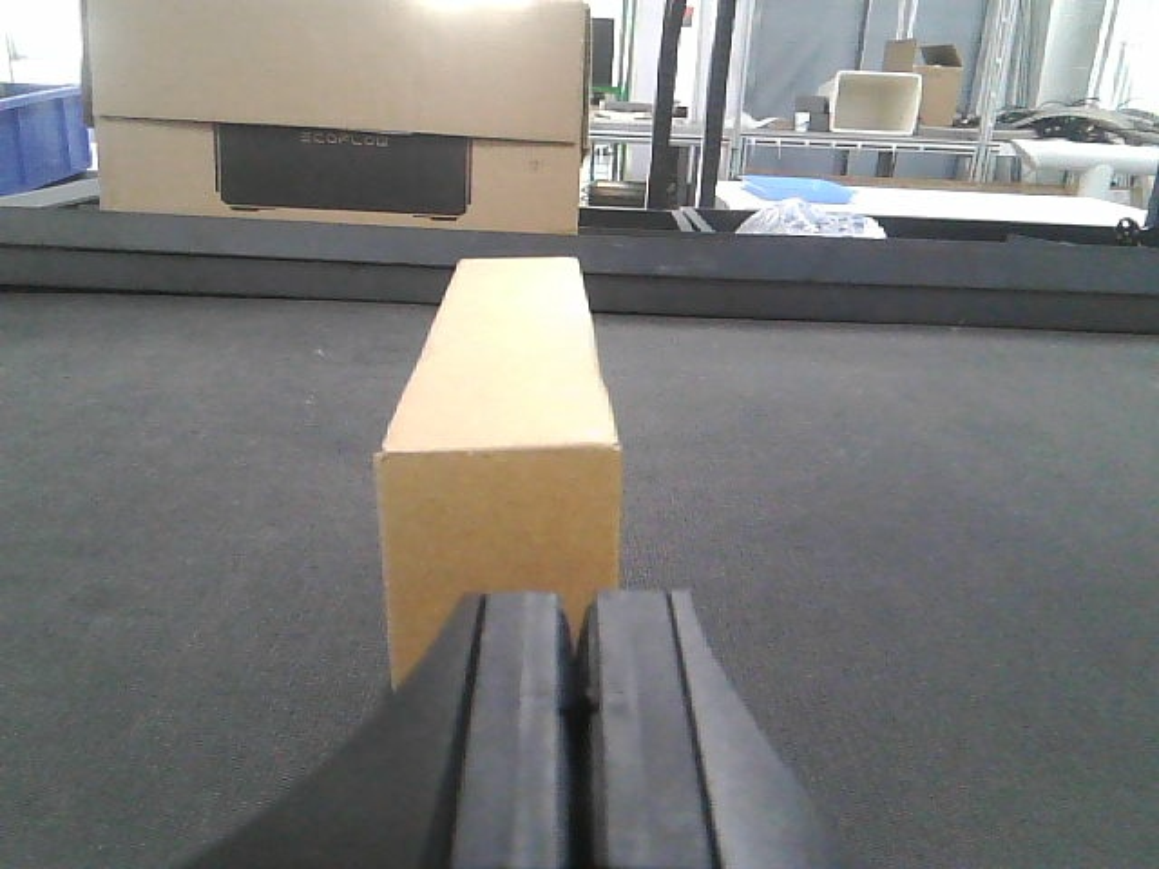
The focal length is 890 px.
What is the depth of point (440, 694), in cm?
9.3
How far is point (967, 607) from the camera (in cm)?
42.7
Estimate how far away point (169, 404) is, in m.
0.62
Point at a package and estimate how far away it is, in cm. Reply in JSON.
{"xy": [502, 462], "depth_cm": 19.7}
